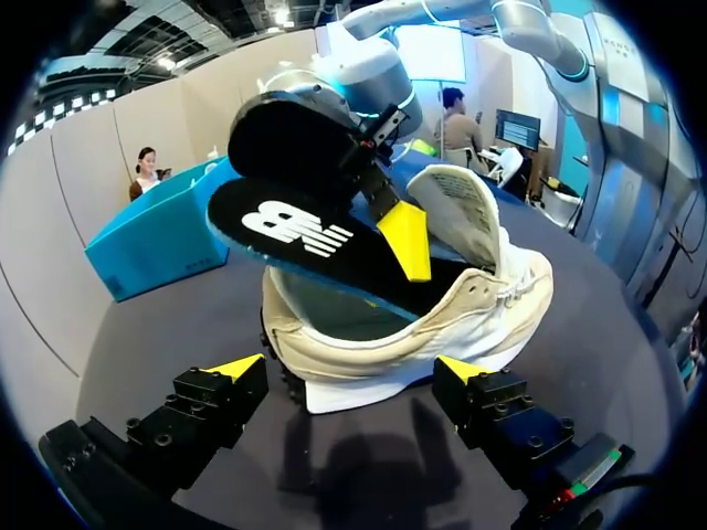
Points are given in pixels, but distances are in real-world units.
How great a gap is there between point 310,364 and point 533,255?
0.741 ft

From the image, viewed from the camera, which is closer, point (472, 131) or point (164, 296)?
point (164, 296)

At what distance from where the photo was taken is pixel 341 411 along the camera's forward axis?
16.7cm

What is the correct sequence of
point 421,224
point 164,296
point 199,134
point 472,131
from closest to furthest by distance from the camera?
point 421,224 → point 164,296 → point 472,131 → point 199,134

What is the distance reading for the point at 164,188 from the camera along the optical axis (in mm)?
500

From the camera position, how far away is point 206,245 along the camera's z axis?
1.028ft

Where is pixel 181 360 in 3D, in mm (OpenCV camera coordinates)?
(-200, 106, 208)

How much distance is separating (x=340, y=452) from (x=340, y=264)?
14.6cm

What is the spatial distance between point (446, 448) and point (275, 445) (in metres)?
0.135

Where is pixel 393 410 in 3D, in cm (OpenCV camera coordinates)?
(3.4, 11.3, 16.3)

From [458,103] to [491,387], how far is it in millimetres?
2112

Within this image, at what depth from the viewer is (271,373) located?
19.8cm

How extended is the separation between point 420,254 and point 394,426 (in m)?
0.136

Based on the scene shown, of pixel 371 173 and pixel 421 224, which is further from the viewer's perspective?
pixel 371 173

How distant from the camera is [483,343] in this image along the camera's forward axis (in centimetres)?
14.5

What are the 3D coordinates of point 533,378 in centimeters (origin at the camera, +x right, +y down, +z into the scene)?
(17.2, 10.2, 15.4)

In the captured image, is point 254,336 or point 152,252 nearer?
point 254,336

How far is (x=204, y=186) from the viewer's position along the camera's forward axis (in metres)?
0.306

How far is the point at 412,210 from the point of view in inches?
4.64

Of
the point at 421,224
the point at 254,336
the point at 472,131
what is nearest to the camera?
the point at 421,224

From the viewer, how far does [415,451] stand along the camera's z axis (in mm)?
133

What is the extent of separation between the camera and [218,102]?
1.608 m

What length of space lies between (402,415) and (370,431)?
2.8cm
